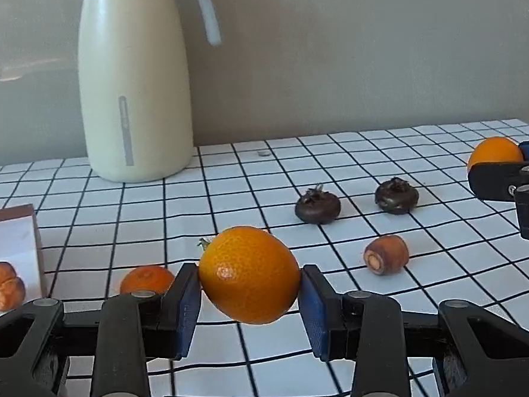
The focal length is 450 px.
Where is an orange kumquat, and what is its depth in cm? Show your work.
Position in the image: (250, 275)
Opposite edges: (224, 229), (275, 320)
Span in pixels = √((275 - 224)² + (320 - 229)²) = 104 px
Physical span ≈ 3.4 cm
Distance from the camera = focal length · physical span / span in pixels = 450 · 3.4 / 104 = 14.7 cm
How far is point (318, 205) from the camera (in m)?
0.410
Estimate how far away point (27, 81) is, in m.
0.569
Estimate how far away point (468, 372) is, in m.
0.066
